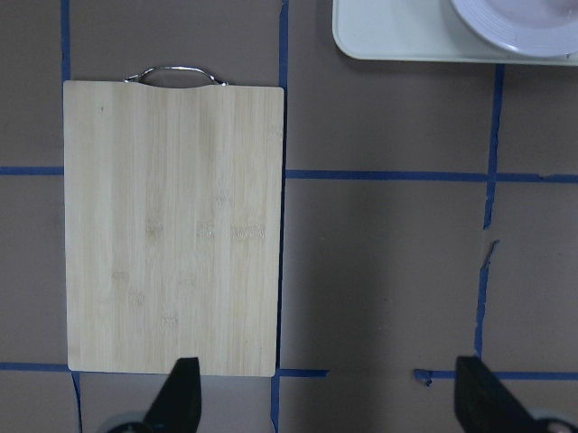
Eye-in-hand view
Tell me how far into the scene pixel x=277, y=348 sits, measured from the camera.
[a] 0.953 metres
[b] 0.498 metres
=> [b]
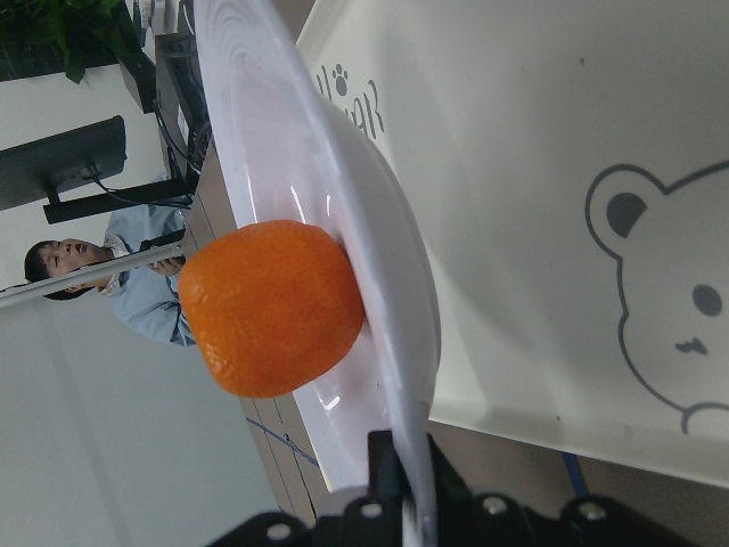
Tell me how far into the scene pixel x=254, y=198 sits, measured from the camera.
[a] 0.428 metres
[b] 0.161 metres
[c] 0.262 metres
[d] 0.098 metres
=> [c]
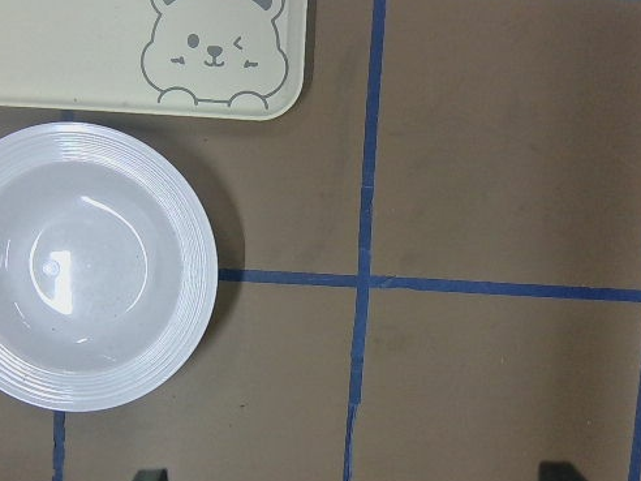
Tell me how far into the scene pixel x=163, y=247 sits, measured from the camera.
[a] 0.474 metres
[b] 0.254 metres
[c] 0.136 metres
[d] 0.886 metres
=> [a]
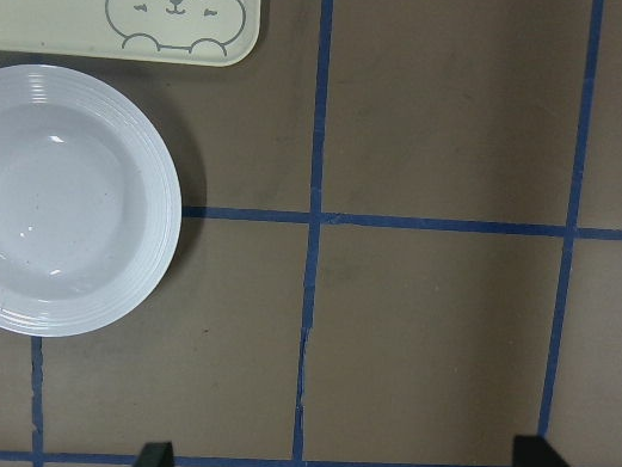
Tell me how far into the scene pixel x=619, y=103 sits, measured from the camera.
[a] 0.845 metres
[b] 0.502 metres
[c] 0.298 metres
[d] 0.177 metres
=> [b]
